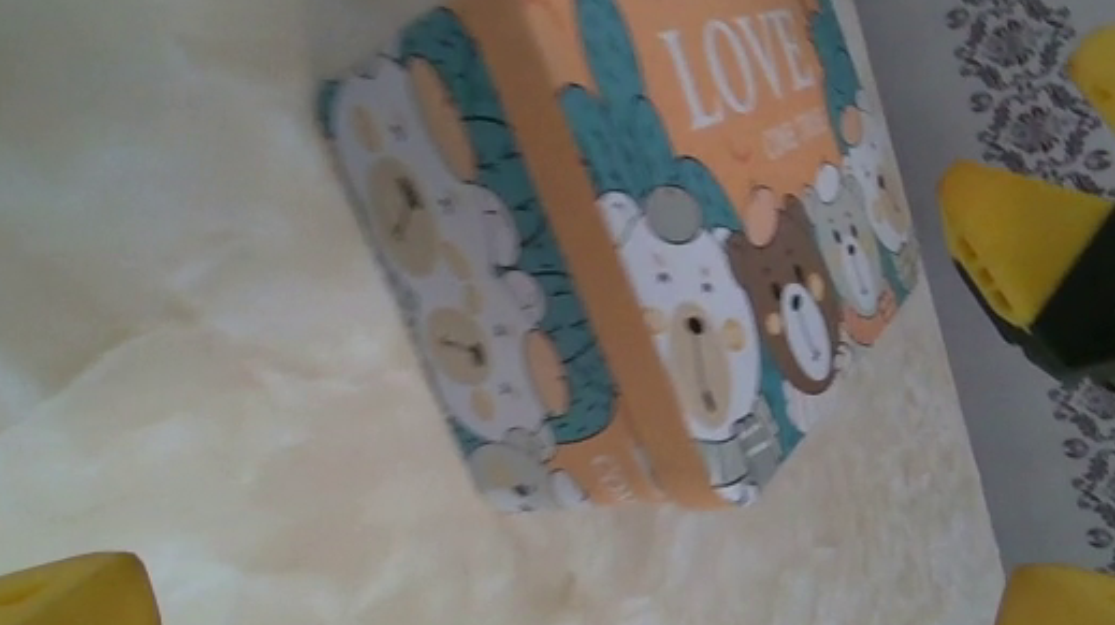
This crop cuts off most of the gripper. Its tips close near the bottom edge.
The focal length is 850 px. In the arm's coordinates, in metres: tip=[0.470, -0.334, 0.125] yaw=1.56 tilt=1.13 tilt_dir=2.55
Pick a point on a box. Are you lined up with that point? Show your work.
Box: at (626, 224)
Where the gripper would land if lowered vertically: (149, 616)
Offset right in the image: about 0.045 m
Offset up in the image: about 0.074 m
Image right, in the arm's axes = (cos(yaw), sin(yaw)) = (cos(1.56), sin(1.56)) = (0.011, 1.000)
Image up, in the arm's axes = (-sin(yaw), cos(yaw)) = (-1.000, 0.011)
Move = offset right * image right + offset up * image up = 0.045 * (0.011, 1.000) + 0.074 * (-1.000, 0.011) = (-0.074, 0.046) m
New position = tip + move = (0.470, -0.334) + (-0.074, 0.046) = (0.396, -0.288) m
Distance to move = sqrt((-0.074)^2 + 0.046^2) = 0.087 m
Lined up (within 0.02 m)? 0.087 >= 0.02, so no
